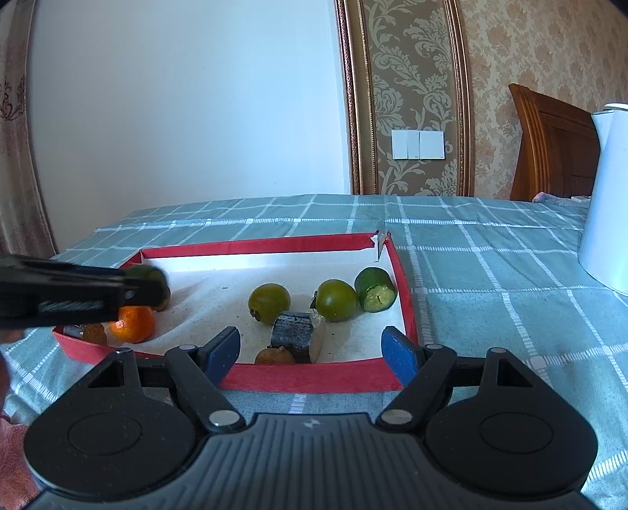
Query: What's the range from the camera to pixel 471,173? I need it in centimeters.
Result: Approx. 83.1 cm
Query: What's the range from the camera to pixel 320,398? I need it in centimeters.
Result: Approx. 17.5 cm
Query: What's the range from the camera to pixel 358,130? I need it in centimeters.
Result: Approx. 75.7 cm
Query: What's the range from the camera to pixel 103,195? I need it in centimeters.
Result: Approx. 86.1 cm
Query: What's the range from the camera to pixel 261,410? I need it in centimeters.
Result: Approx. 17.0 cm
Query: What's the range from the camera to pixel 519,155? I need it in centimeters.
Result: Approx. 81.6 cm
